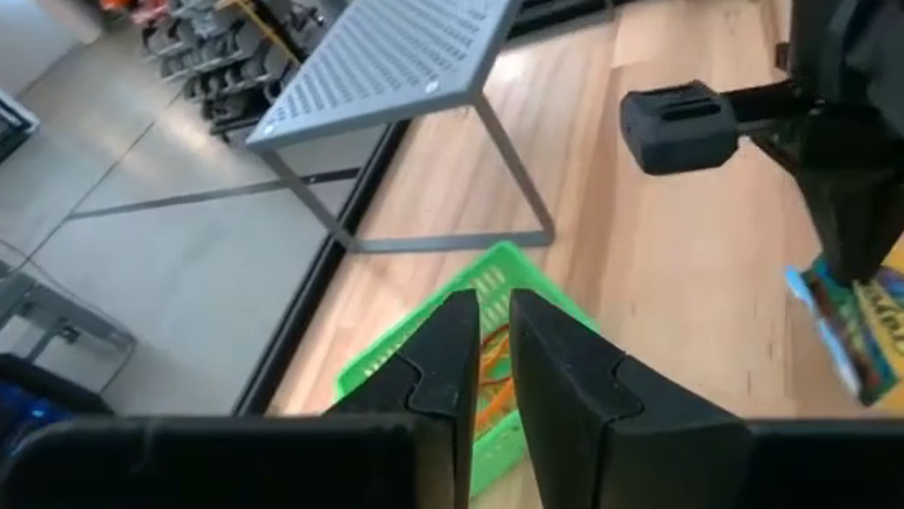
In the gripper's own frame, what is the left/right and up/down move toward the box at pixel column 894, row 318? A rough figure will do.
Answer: right: 18 centimetres, down: 6 centimetres
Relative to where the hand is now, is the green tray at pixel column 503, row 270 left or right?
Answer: right
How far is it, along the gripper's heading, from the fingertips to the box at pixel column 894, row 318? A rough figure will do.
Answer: 10 centimetres
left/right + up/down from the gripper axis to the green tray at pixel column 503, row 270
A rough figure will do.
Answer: right: 3 centimetres, down: 10 centimetres
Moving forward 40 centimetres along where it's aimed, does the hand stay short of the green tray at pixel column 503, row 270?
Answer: no
